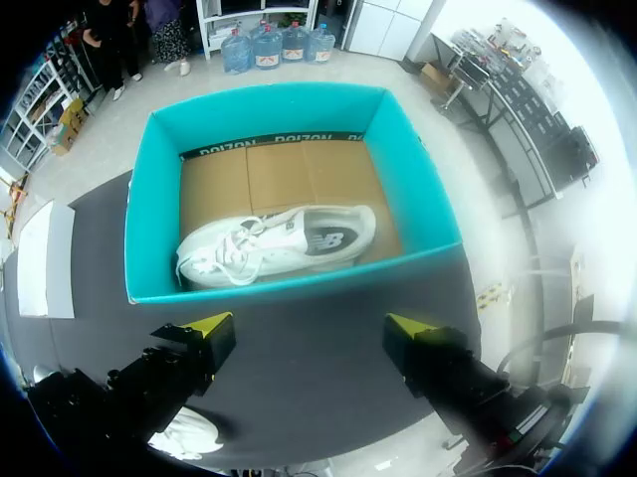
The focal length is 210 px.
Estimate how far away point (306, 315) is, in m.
0.325
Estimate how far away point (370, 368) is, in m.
0.314
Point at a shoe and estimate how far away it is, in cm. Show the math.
Pixel: (235, 250)
Endpoints: (271, 215), (280, 272)
Size in the image = sqrt((280 - 271)^2 + (272 - 215)^2) = 58 px
Real size ≈ 7.1 cm
Distance from the camera = focal length * real size / size in the image = 210 * 7.1 / 58 = 25.7 cm
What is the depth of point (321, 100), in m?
0.296
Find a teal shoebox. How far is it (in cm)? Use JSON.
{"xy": [284, 111], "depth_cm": 30.8}
